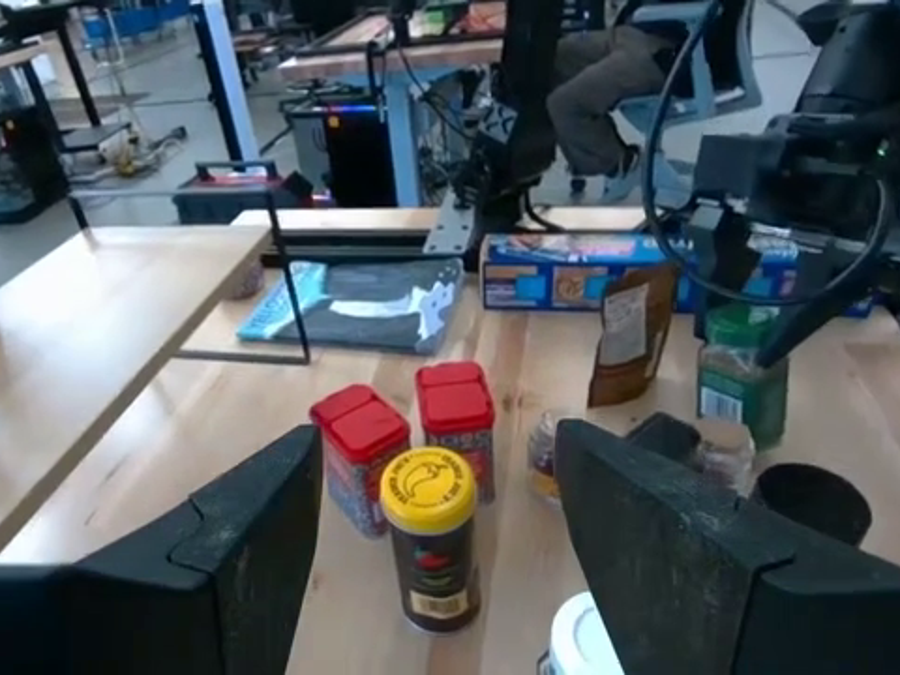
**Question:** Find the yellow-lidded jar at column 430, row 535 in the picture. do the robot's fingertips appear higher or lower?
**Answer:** higher

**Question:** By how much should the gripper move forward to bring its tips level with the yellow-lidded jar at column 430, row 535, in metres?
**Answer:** 0.153 metres

